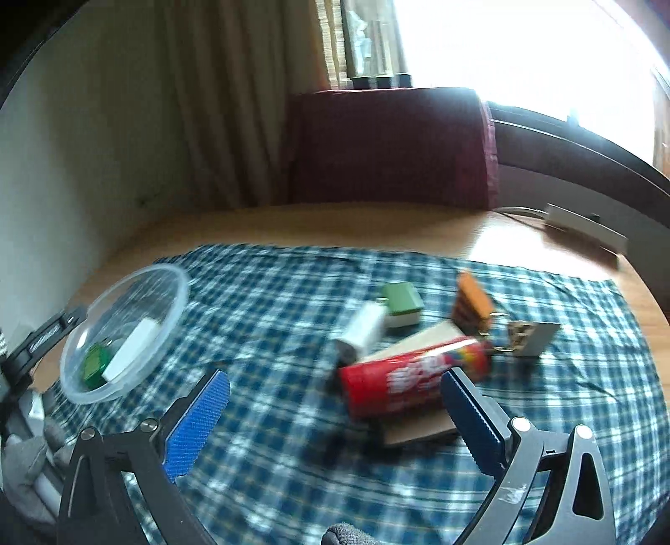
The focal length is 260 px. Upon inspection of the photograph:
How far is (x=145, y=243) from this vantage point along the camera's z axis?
19.18 inches

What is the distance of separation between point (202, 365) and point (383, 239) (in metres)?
0.269

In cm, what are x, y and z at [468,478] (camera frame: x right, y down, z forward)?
(8.3, 11.6, 11.6)

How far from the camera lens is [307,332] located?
227 mm

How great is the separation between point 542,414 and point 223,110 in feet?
2.932

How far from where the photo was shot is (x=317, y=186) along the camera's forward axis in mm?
544

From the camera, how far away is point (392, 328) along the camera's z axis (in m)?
0.220

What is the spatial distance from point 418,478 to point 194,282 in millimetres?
339

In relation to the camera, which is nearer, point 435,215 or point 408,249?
point 408,249

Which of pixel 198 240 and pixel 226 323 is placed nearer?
pixel 226 323

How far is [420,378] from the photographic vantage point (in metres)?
0.140

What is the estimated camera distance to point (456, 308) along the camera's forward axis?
211 millimetres

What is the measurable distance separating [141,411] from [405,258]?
0.327 meters

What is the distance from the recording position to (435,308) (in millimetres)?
233

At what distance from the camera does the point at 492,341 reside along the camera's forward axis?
0.631 ft

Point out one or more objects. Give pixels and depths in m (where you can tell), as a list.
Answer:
- flat brown board [419,434]: 0.136 m
- bowl [178,289]
- red tube [398,386]: 0.140 m
- orange block [473,300]: 0.199 m
- white cylinder [363,331]: 0.186 m
- green-and-white block [402,308]: 0.214 m

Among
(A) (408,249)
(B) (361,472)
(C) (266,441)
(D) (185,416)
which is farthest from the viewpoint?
(A) (408,249)

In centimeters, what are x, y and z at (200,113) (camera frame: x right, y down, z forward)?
(-40.2, -53.2, 54.5)
